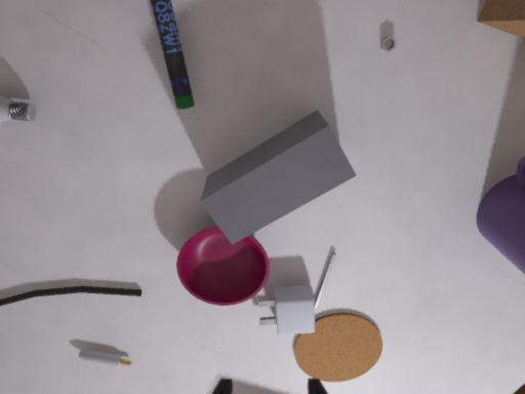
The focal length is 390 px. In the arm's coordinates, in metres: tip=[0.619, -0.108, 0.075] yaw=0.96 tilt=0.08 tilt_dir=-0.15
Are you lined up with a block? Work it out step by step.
Block: pixel (276, 178)
Spot straight below the gripper: (260, 190)
Offset right in the picture ≈ 0.012 m
Offset up in the picture ≈ 0.009 m
Picture right, in the arm's axes = (cos(yaw), sin(yaw)) = (cos(0.96), sin(0.96)) = (0.574, 0.819)
Picture up, in the arm's axes = (-sin(yaw), cos(yaw)) = (-0.819, 0.574)
Move = offset right × picture right + offset up × picture up = 0.012 × (0.574, 0.819) + 0.009 × (-0.819, 0.574) = (0.000, 0.015) m
New position = tip + move = (0.619, -0.108) + (0.000, 0.015) = (0.619, -0.093) m
Distance to move = √(0.000² + 0.015²) = 0.015 m
Lined up (within 0.02 m)? 0.015 < 0.02, so yes
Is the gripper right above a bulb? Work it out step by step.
Bulb: pixel (16, 110)
Spot straight below the gripper: (260, 190)
Offset right in the picture ≈ -0.175 m
Offset up in the picture ≈ 0.052 m
Picture right, in the arm's axes = (cos(yaw), sin(yaw)) = (cos(0.96), sin(0.96)) = (0.574, 0.819)
Picture up, in the arm's axes = (-sin(yaw), cos(yaw)) = (-0.819, 0.574)
Move = offset right × picture right + offset up × picture up = -0.175 × (0.574, 0.819) + 0.052 × (-0.819, 0.574) = (-0.143, -0.113) m
New position = tip + move = (0.619, -0.108) + (-0.143, -0.113) = (0.476, -0.221) m
Distance to move = √((-0.143)² + (-0.113)²) = 0.182 m
Lined up (within 0.02 m)? 0.182 ≥ 0.02, so no
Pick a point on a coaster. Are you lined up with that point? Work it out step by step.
Coaster: pixel (338, 348)
Spot straight below the gripper: (260, 190)
Offset right in the picture ≈ 0.079 m
Offset up in the picture ≈ -0.198 m
Picture right, in the arm's axes = (cos(yaw), sin(yaw)) = (cos(0.96), sin(0.96)) = (0.574, 0.819)
Picture up, in the arm's axes = (-sin(yaw), cos(yaw)) = (-0.819, 0.574)
Move = offset right × picture right + offset up × picture up = 0.079 × (0.574, 0.819) + (-0.198) × (-0.819, 0.574) = (0.208, -0.049) m
New position = tip + move = (0.619, -0.108) + (0.208, -0.049) = (0.827, -0.157) m
Distance to move = √(0.208² + (-0.049)²) = 0.214 m
Lined up (within 0.02 m)? 0.214 ≥ 0.02, so no
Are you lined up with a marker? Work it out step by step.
Marker: pixel (172, 52)
Spot straight below the gripper: (260, 190)
Offset right in the picture ≈ -0.059 m
Offset up in the picture ≈ 0.089 m
Picture right, in the arm's axes = (cos(yaw), sin(yaw)) = (cos(0.96), sin(0.96)) = (0.574, 0.819)
Picture up, in the arm's axes = (-sin(yaw), cos(yaw)) = (-0.819, 0.574)
Move = offset right × picture right + offset up × picture up = -0.059 × (0.574, 0.819) + 0.089 × (-0.819, 0.574) = (-0.107, 0.003) m
New position = tip + move = (0.619, -0.108) + (-0.107, 0.003) = (0.512, -0.105) m
Distance to move = √((-0.107)² + 0.003²) = 0.107 m
Lined up (within 0.02 m)? 0.107 ≥ 0.02, so no
